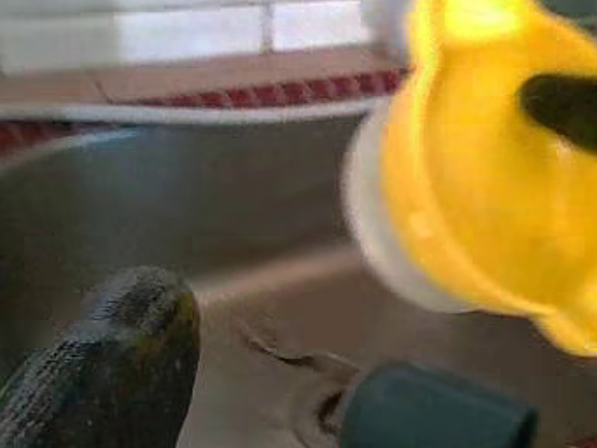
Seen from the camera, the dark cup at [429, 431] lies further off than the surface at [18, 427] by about thirty centimetres.
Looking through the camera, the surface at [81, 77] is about forty-nine centimetres away.
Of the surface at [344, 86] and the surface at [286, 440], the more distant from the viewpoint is the surface at [344, 86].
